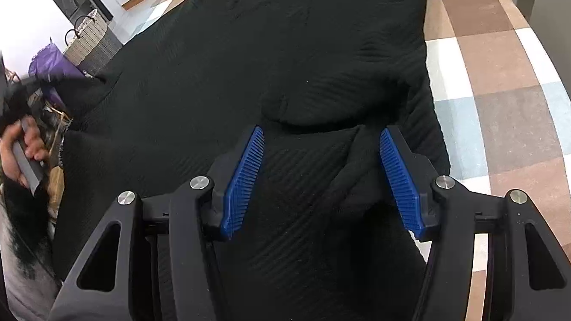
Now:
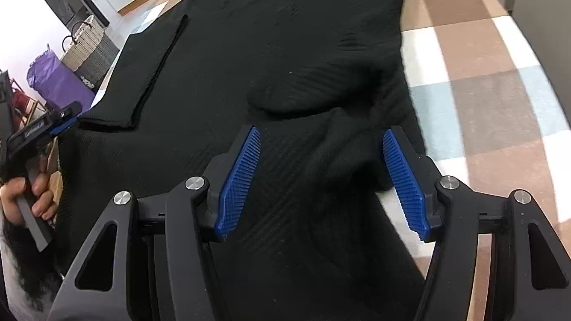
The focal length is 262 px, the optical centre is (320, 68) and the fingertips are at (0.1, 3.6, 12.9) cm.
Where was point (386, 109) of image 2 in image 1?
[410, 125]
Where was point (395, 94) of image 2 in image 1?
[420, 109]
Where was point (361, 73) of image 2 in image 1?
[384, 86]
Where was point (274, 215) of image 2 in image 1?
[291, 234]
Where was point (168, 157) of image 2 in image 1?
[175, 168]
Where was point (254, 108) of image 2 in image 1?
[269, 119]
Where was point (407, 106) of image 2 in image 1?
[431, 121]
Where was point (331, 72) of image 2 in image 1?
[350, 84]
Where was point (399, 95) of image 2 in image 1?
[424, 110]
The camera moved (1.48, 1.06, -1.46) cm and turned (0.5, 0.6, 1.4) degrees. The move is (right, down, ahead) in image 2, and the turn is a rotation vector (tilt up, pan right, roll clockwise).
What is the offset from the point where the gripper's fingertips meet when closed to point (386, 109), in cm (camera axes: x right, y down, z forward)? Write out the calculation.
In image 1: (410, 125)
Lens distortion: too large to triangulate
Depth by eye: about 19.0 cm
Right of the camera: about 5.0 cm
Down from the camera: about 3.1 cm
From the fingertips = (right, down, depth) - fingertips = (5.0, 3.1, 19.0) - (0.1, 3.6, 12.9) = (4.9, -0.5, 6.1) cm
Between the fingers? no
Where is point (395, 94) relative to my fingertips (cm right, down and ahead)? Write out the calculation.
In image 1: (420, 109)
Lens distortion: too large to triangulate
Depth by eye: about 19.2 cm
Right of the camera: about 5.7 cm
Down from the camera: about 2.0 cm
From the fingertips = (right, down, depth) - fingertips = (5.7, 2.0, 19.2) - (0.1, 3.6, 12.9) = (5.6, -1.6, 6.3) cm
Between the fingers? no
